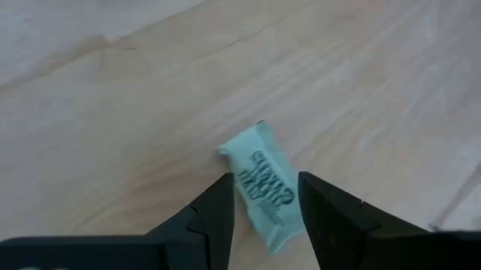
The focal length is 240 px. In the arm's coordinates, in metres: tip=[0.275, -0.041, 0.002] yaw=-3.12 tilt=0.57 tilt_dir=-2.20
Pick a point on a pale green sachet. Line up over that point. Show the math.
Pale green sachet: pixel (262, 187)
Going straight down, the gripper lands at: (254, 178)
Offset right in the picture ≈ 0.005 m
Offset up in the picture ≈ -0.005 m
Picture right, in the arm's axes = (cos(yaw), sin(yaw)) = (cos(-3.12), sin(-3.12)) = (-1.000, -0.022)
Picture up, in the arm's axes = (-sin(yaw), cos(yaw)) = (0.022, -1.000)
Move = offset right × picture right + offset up × picture up = 0.005 × (-1.000, -0.022) + (-0.005) × (0.022, -1.000) = (-0.005, 0.005) m
Goal = tip + move = (0.275, -0.041) + (-0.005, 0.005) = (0.270, -0.036) m
Distance to move = √((-0.005)² + 0.005²) = 0.007 m
Lined up before the move (within 0.02 m)? 0.007 < 0.02, so yes
